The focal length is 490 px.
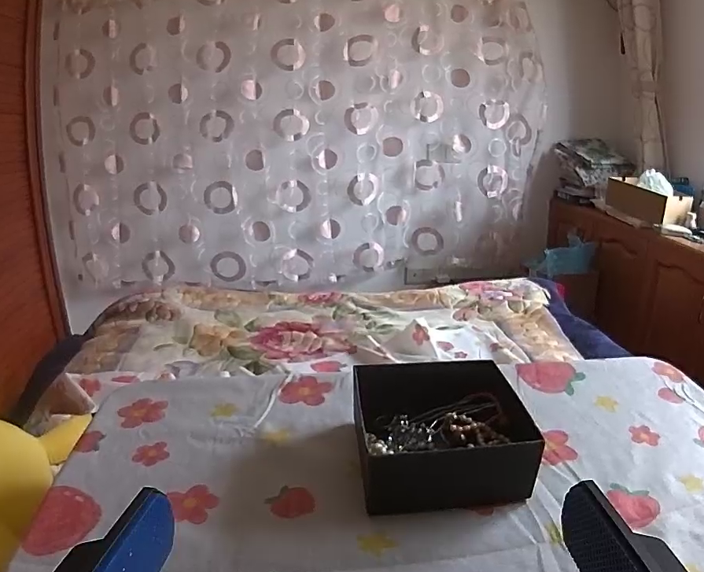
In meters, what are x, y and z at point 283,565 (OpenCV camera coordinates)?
(-0.046, 0.176, 0.270)

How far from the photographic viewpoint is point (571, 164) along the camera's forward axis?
6.950ft

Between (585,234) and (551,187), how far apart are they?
36.9cm

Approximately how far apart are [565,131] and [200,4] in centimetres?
181.2

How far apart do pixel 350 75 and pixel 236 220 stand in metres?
0.815

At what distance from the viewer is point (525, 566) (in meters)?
0.260

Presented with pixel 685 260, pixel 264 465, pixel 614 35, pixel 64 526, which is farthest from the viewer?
pixel 614 35

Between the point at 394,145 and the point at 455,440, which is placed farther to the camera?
the point at 394,145

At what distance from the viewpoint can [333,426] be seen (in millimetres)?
421

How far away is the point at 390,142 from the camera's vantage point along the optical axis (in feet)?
6.926

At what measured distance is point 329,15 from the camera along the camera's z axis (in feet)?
6.224

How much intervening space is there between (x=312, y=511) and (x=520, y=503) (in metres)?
0.155

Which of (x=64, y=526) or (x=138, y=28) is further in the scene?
(x=138, y=28)

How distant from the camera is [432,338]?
116.3 centimetres

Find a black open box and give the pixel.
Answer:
[449,448]

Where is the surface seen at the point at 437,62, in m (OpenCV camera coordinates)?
(0.374, -1.026, 2.015)

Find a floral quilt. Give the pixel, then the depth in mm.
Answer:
[323,322], 1340 mm

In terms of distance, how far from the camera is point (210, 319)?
131.4 centimetres

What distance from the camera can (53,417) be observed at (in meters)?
0.692
